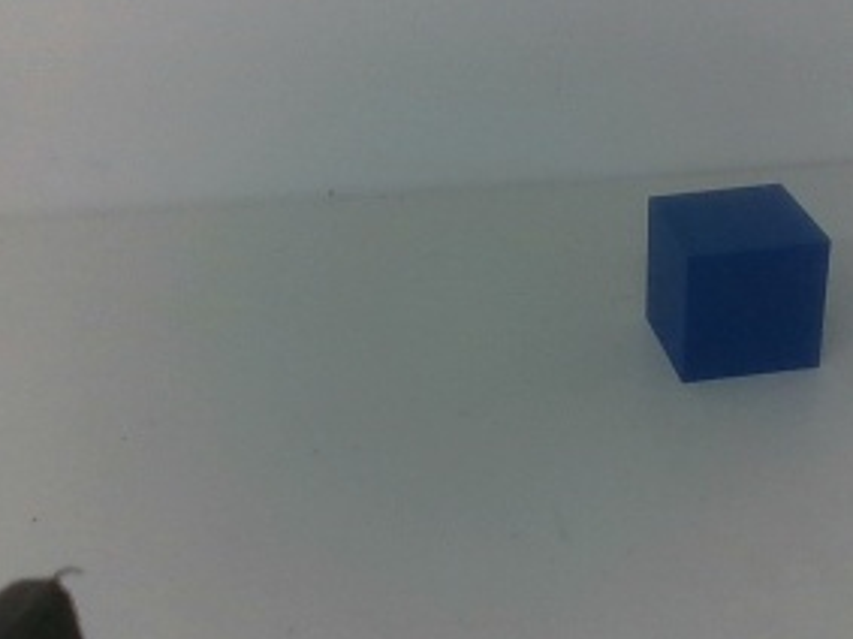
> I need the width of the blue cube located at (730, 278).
6.4 centimeters wide.
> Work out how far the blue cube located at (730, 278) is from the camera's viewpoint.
I'd estimate 45.6 centimeters.
